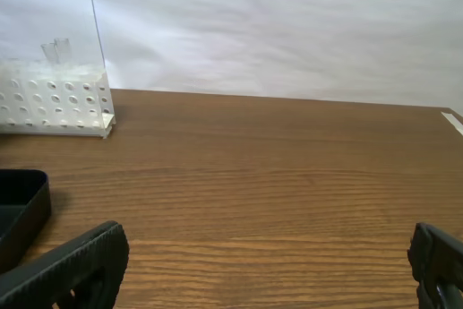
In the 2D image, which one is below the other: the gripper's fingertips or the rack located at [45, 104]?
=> the gripper's fingertips
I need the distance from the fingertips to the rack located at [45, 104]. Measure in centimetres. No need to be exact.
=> 43 centimeters
